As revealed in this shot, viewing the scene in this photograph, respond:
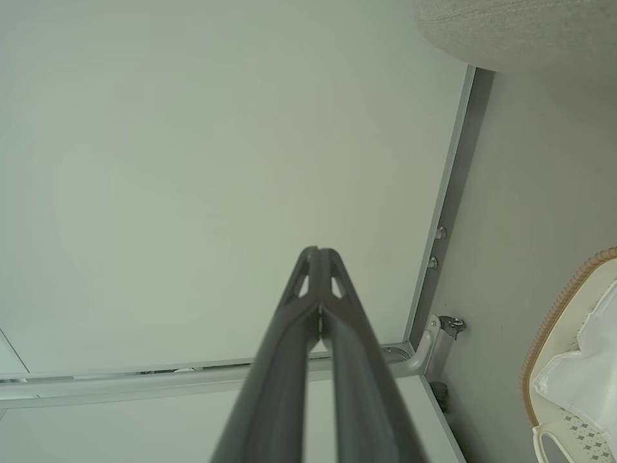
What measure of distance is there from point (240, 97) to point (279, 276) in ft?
1.531

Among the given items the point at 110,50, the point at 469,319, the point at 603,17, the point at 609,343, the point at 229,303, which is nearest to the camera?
the point at 603,17

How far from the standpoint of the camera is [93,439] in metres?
0.794

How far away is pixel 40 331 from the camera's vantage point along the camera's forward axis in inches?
35.85

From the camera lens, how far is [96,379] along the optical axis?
99.1 cm

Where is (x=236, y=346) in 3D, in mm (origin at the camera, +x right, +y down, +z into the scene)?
(-239, 381, 1013)

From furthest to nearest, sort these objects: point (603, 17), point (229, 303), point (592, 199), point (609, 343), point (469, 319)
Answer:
point (229, 303) → point (469, 319) → point (592, 199) → point (609, 343) → point (603, 17)

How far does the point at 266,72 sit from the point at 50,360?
1.110m

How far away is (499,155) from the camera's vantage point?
71.8cm

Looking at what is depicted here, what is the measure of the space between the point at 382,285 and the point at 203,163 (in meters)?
0.605

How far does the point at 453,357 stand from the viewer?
896 mm

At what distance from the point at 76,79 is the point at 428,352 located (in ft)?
3.559

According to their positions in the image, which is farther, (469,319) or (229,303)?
(229,303)

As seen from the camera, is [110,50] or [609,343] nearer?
[609,343]

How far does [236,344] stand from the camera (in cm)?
100.7

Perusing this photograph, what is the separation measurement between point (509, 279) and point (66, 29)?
1009 mm

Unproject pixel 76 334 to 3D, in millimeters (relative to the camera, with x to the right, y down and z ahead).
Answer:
(-716, 317, 932)

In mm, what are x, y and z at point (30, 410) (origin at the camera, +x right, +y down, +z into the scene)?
(-820, 525, 852)

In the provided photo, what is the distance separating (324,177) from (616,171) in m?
0.524

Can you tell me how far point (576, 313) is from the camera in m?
0.384

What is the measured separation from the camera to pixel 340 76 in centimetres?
66.4

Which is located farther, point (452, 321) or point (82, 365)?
point (82, 365)

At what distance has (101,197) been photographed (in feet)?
2.391
